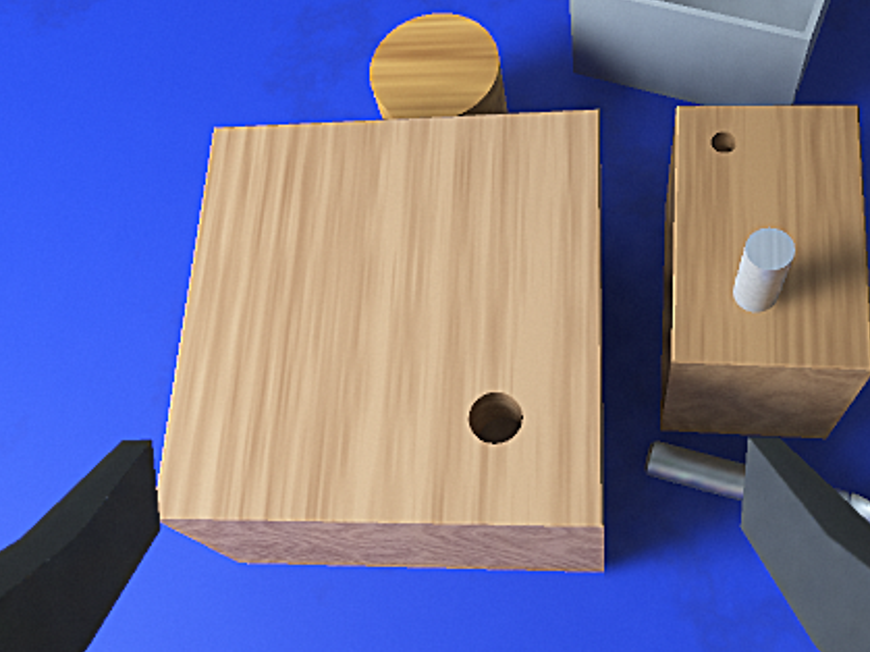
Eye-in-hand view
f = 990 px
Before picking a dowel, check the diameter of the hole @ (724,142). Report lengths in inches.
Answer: 0.2
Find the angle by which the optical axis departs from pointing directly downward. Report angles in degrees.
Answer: 25
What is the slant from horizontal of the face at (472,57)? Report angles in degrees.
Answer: 0
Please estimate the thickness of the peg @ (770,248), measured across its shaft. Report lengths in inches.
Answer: 0.3
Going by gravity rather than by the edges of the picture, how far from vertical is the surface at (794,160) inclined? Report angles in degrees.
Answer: 90
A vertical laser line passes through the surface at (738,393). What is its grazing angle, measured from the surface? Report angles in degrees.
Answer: 0
